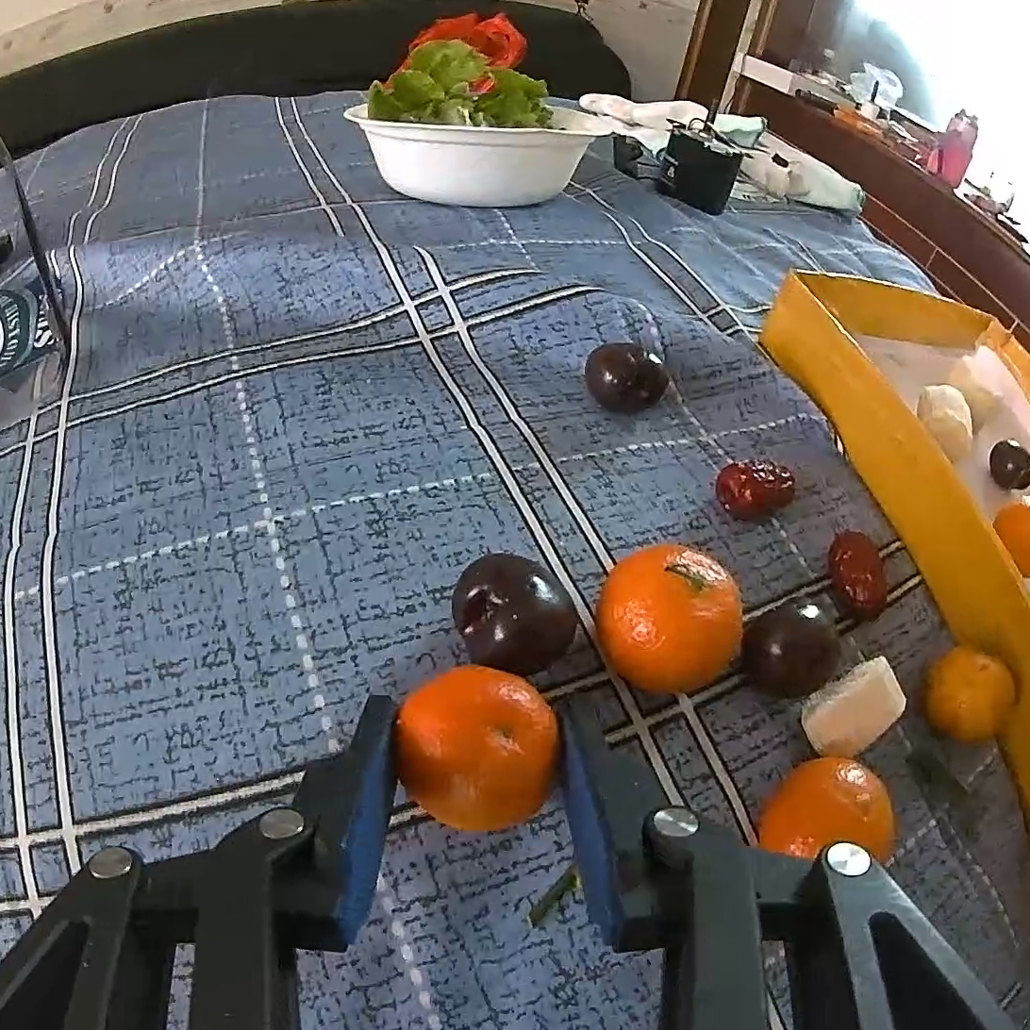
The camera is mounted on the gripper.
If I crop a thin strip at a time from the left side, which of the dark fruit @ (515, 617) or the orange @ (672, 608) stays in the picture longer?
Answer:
the orange
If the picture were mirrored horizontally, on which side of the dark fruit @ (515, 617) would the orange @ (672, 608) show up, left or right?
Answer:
left
